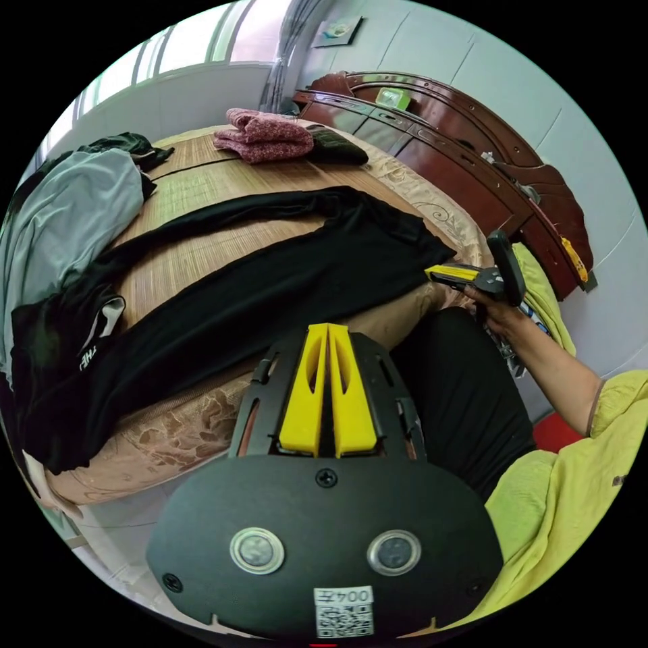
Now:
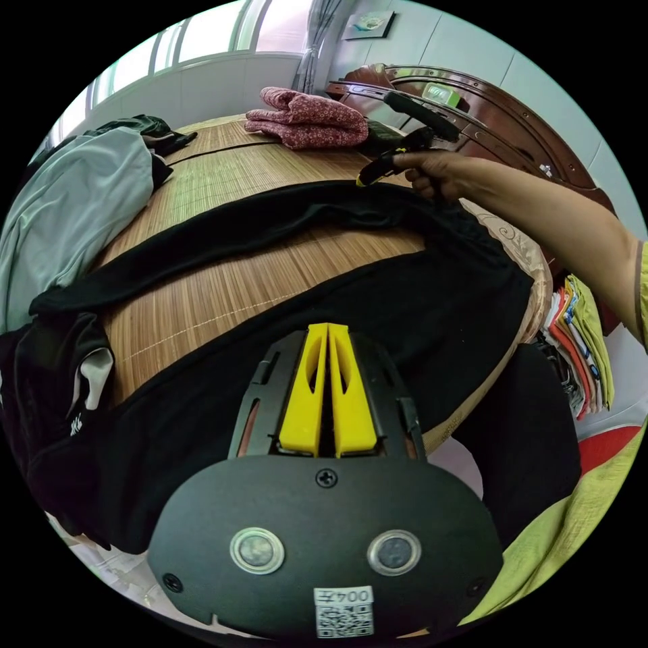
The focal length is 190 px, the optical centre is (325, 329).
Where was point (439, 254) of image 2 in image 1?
[349, 234]
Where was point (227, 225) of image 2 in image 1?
[197, 226]
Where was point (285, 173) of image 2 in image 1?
[241, 186]
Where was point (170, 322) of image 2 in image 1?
[162, 283]
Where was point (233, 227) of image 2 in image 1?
[202, 227]
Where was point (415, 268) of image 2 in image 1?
[322, 244]
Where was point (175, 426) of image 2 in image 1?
[160, 334]
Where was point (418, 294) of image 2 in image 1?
[319, 259]
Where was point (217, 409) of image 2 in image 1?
[186, 321]
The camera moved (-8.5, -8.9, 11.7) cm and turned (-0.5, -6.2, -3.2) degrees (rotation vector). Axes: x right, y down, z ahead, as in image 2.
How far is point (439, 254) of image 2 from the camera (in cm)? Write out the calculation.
Same point in image 1: (349, 234)
Lens distortion: too large to triangulate
Depth by eye ≈ 27.6 cm
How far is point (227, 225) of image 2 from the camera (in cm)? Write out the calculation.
Same point in image 1: (197, 226)
Lens distortion: too large to triangulate
Depth by eye ≈ 21.4 cm
